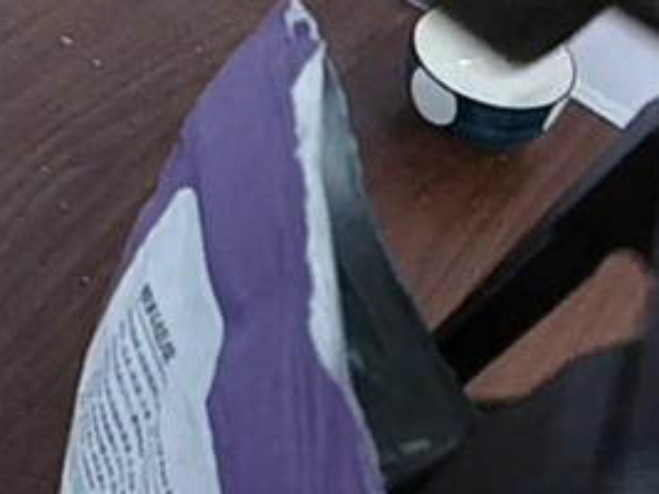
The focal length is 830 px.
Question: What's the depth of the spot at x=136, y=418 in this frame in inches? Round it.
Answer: 7 inches

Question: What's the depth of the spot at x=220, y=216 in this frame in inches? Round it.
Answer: 6 inches

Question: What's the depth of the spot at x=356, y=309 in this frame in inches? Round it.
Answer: 5 inches

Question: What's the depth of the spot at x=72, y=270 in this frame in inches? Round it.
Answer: 18 inches

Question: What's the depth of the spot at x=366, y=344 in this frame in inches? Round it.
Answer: 5 inches

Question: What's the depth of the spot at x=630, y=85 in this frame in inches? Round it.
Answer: 25 inches

